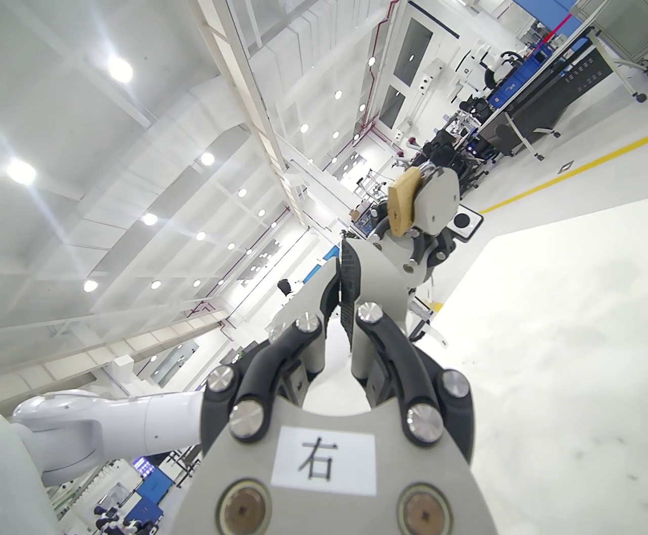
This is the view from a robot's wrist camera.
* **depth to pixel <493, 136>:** 3.2 m
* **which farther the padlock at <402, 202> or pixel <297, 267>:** Pixel <297, 267>
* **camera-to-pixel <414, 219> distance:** 0.2 m
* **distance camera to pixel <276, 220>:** 7.1 m
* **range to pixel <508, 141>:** 3.1 m
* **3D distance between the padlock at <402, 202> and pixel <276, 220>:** 7.1 m
